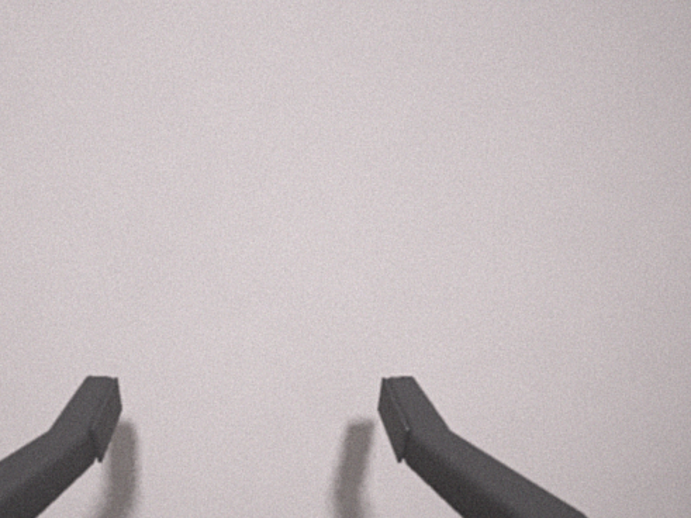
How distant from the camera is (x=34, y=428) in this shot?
0.449 ft

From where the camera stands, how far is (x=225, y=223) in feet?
0.431

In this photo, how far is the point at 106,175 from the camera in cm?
12.2

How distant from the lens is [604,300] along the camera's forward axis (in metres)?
0.162

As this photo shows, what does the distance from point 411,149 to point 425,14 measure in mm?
40

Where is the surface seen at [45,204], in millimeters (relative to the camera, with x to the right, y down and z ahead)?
(-85, -16, 120)

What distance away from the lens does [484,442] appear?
0.168 meters

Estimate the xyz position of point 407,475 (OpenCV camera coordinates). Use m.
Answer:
(0.025, 0.078, 0.166)

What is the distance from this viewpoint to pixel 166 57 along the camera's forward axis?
117 mm

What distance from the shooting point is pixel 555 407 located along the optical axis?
17.0 cm

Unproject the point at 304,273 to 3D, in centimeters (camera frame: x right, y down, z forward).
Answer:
(-1.2, 0.4, 13.9)

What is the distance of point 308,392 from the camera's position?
15.0 centimetres

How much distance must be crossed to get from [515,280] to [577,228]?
2.9 centimetres

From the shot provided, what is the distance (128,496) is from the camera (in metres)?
0.150
